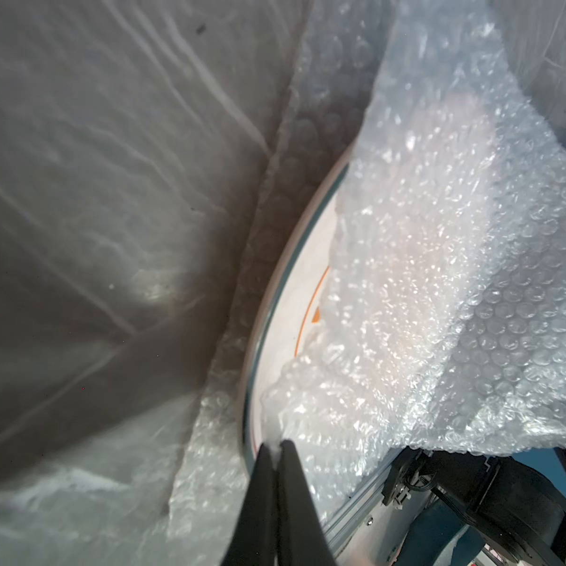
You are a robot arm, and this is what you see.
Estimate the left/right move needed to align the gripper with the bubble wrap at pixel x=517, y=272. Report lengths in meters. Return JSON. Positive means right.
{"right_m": 0.138}
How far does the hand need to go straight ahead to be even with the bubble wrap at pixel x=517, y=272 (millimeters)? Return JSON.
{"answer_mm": 103}
